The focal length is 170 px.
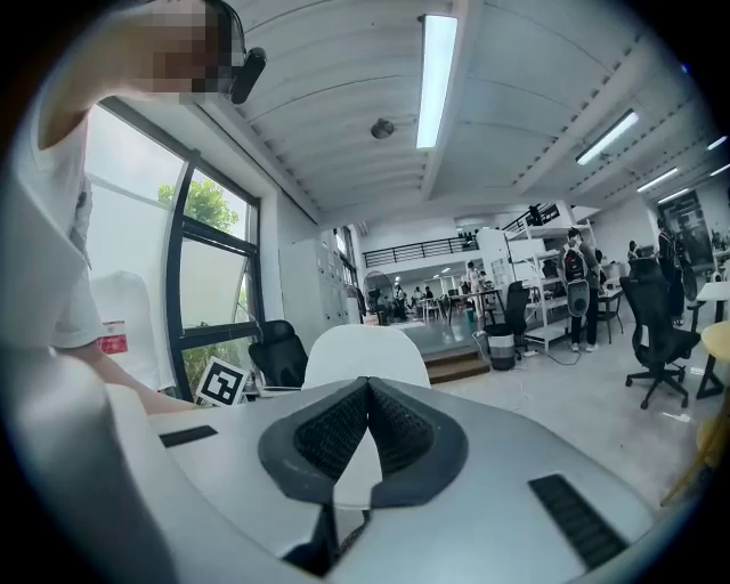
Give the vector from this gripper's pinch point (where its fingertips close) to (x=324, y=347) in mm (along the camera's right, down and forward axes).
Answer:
(-96, 72, 264)

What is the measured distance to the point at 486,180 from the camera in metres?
2.325

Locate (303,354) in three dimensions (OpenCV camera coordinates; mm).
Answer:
(-552, 517, 1333)

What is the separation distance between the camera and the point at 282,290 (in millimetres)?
1602

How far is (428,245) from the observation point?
5130mm

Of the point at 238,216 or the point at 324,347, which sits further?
the point at 238,216

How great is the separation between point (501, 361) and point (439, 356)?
86.8 cm

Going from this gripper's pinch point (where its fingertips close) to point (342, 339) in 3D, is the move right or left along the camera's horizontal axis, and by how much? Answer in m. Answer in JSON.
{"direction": "left", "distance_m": 0.056}

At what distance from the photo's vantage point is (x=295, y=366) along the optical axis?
117.6cm

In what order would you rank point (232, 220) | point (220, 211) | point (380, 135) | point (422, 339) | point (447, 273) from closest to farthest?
point (380, 135)
point (220, 211)
point (232, 220)
point (422, 339)
point (447, 273)

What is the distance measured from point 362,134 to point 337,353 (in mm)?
2126

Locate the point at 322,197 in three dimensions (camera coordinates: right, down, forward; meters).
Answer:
(-0.762, -1.502, 2.475)

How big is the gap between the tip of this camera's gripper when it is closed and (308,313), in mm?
1559

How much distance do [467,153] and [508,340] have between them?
2533 mm

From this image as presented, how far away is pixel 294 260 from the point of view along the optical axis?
1596 mm

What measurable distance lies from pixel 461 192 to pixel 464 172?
448 millimetres

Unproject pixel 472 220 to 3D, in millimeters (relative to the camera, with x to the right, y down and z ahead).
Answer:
(3522, -2461, 5136)

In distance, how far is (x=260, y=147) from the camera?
3.961ft

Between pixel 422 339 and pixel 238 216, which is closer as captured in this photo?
pixel 238 216

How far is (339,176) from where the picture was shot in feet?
6.789

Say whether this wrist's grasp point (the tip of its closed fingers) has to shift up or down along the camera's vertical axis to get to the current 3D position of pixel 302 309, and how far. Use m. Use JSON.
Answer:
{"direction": "down", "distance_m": 0.113}

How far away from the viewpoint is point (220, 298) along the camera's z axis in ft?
4.244

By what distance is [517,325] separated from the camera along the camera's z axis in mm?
2044

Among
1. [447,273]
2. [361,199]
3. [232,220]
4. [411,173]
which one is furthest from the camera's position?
[447,273]

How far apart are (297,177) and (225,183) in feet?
3.059

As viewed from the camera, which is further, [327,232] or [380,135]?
[327,232]

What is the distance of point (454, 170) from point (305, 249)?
244.6 cm
